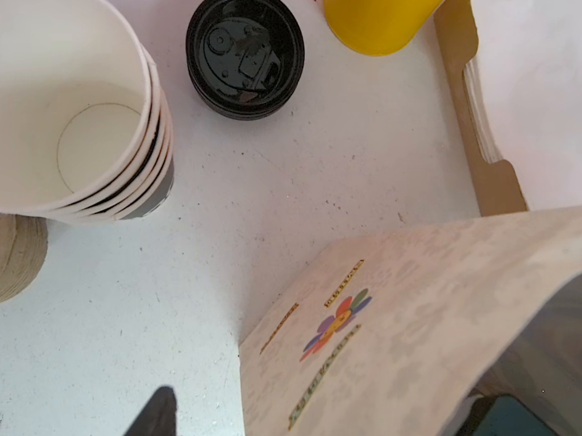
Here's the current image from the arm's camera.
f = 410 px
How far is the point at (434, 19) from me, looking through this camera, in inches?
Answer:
14.9 in, roughly.
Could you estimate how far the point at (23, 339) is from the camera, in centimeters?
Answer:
The camera is 30.0 cm from the point at (23, 339).
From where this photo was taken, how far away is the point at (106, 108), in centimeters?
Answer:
Maybe 25.0 cm.
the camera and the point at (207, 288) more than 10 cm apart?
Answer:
Yes.
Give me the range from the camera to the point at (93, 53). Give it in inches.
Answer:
Somewhere near 7.7 in.
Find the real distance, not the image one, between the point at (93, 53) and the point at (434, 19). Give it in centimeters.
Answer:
Best guess: 31.1 cm.
